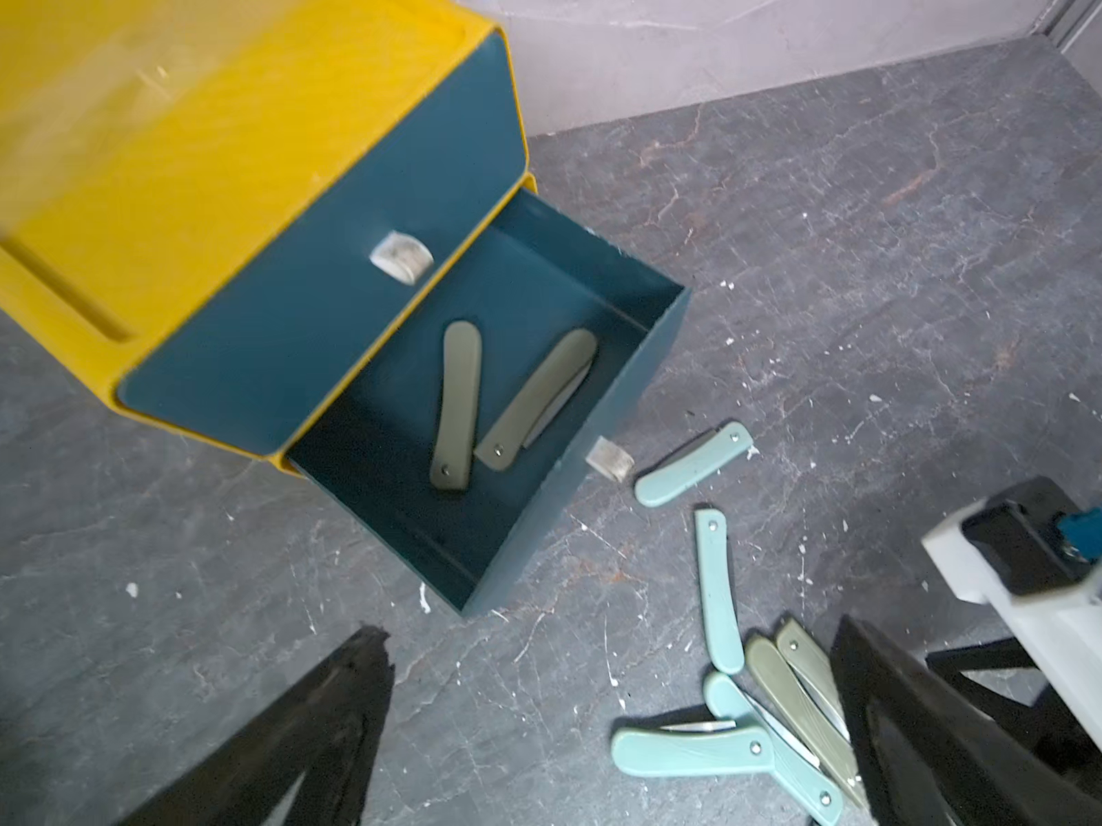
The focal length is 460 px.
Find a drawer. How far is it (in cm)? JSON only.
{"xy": [250, 365], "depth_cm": 16.9}
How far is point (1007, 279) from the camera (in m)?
0.409
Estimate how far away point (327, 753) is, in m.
0.081
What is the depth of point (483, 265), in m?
0.317
